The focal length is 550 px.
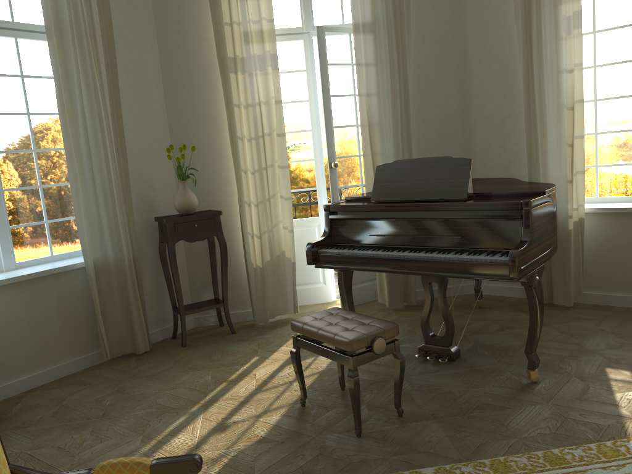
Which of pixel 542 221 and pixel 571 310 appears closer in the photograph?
pixel 542 221

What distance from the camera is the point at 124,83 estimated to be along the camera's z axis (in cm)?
466

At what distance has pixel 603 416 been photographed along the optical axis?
294 cm

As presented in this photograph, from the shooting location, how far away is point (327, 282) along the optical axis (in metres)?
5.67

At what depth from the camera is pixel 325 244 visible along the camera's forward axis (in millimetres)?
4003

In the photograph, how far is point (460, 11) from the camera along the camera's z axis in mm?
5137

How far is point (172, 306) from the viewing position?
4.89m

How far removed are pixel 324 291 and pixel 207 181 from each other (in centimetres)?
165

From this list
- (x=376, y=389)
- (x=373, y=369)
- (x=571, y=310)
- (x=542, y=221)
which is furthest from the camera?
(x=571, y=310)

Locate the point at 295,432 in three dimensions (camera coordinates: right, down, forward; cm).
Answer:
(-12, 110, 308)

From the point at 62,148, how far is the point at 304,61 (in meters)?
2.37

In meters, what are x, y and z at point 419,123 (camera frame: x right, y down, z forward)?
(0.99, -1.09, 5.25)

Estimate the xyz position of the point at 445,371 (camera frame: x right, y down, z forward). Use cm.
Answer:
(88, 91, 371)

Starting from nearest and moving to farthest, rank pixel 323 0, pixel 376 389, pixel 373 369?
pixel 376 389, pixel 373 369, pixel 323 0

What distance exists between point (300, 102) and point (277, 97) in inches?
21.7

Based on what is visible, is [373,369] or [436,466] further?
[373,369]

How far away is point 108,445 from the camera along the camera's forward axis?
313 cm

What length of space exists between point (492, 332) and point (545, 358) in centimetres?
64

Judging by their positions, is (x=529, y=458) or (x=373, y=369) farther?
(x=373, y=369)

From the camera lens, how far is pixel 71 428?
133 inches

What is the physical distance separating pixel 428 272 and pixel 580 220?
6.69ft

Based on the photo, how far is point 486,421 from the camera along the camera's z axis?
3.00 meters

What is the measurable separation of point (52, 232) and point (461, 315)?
11.7 ft
